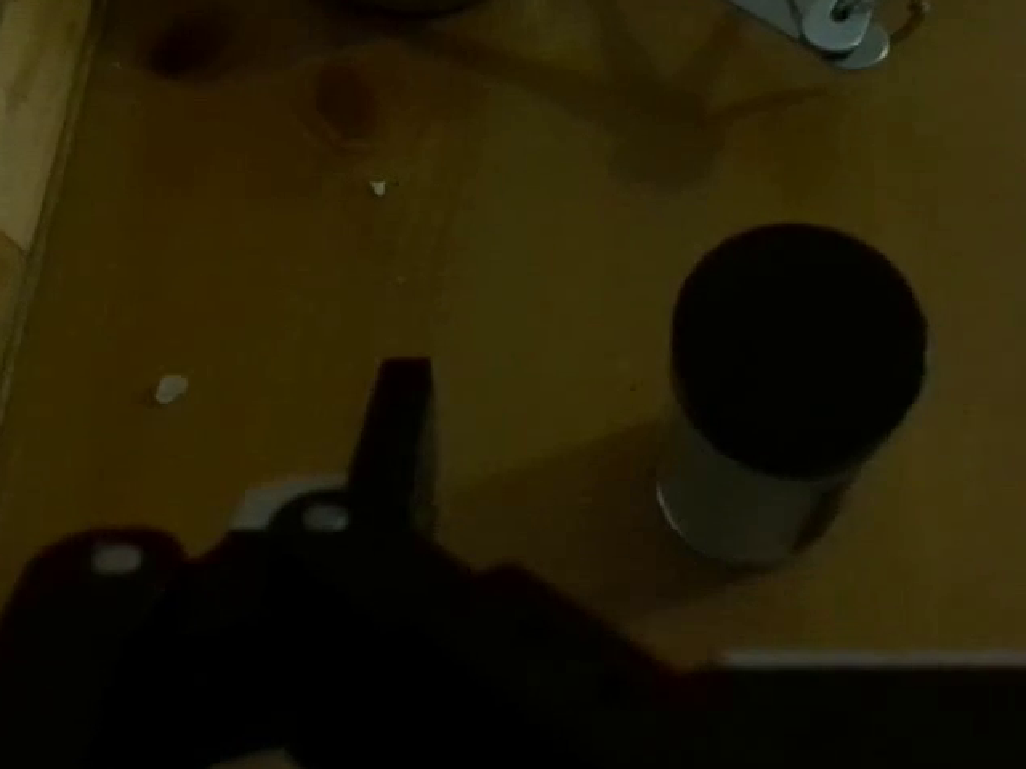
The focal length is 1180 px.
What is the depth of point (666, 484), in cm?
25.7
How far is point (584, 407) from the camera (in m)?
0.30
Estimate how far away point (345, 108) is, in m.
0.34
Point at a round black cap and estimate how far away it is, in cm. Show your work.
Pixel: (794, 322)
Opposite edges: (799, 225), (799, 478)
Size in pixels = 478 - 225 = 253 px
Real size: about 4.1 cm
Depth = focal length * real size / size in pixels = 1180 * 4.1 / 253 = 19.1 cm
